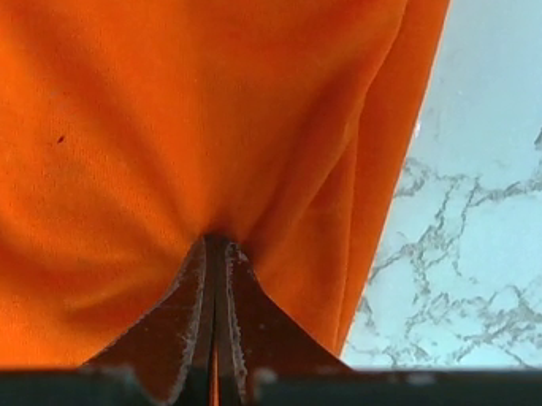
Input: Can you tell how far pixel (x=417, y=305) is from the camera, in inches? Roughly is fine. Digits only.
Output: 6
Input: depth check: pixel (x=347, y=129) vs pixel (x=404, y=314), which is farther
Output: pixel (x=404, y=314)
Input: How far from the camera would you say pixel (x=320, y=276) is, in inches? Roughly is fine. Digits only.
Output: 6
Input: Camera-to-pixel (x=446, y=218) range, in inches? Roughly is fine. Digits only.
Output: 6
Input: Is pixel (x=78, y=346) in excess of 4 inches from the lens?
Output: Yes
